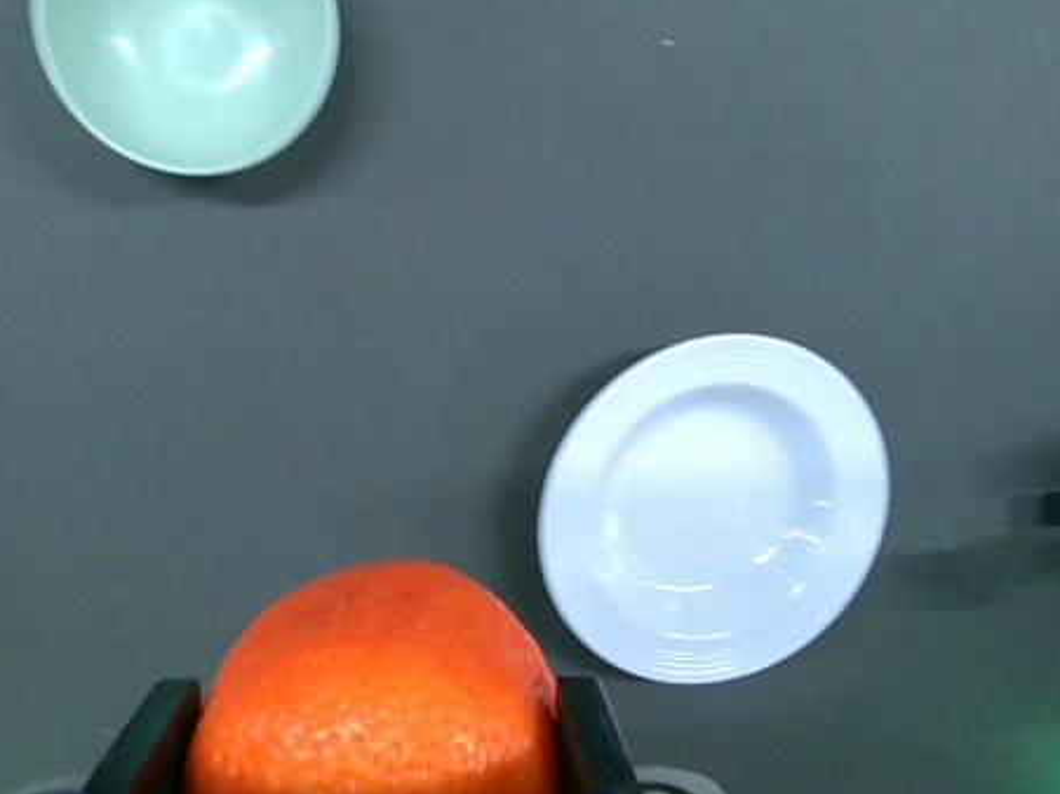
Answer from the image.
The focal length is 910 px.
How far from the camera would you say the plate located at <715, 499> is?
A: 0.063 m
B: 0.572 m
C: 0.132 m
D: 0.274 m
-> B
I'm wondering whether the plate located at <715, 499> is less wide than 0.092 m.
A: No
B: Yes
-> A
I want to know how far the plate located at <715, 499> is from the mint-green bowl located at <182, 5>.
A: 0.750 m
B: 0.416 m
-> B
